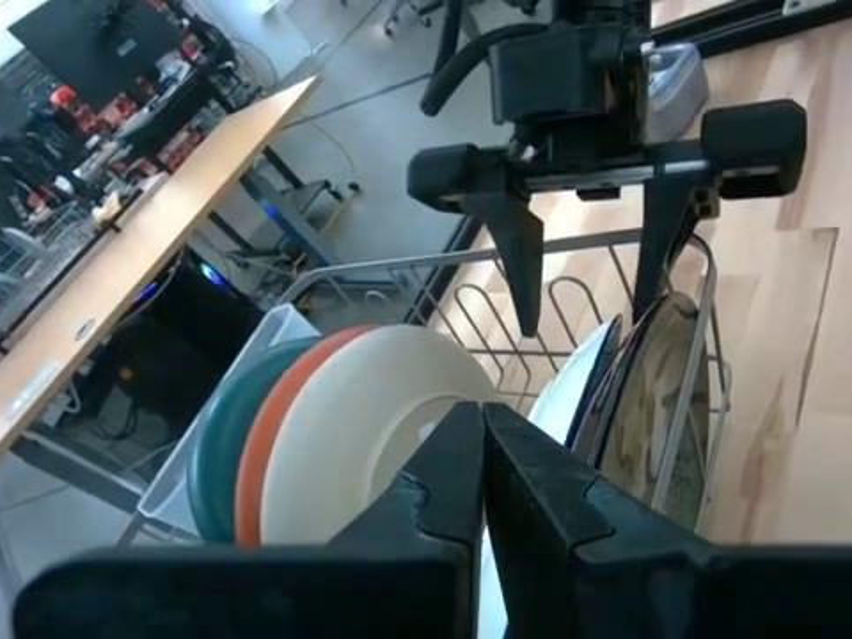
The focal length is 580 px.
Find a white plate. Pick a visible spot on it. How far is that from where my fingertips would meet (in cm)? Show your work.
Where the fingertips would meet: pixel (482, 425), depth ≈ 11.0 cm
White plate: pixel (391, 382), depth ≈ 31.2 cm
Ahead = object depth − fingertip depth = 31.2 − 11.0 = 20.2 cm
Right of the fingertips ≈ -3.1 cm
Down from the fingertips ≈ 1.2 cm
Straight-line distance = √(ahead² + right² + down²) = √(20.2² + (-3.1)² + 1.2²) = 20.5 cm
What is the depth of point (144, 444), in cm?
218.4
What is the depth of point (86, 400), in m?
1.972
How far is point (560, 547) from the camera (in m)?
0.062
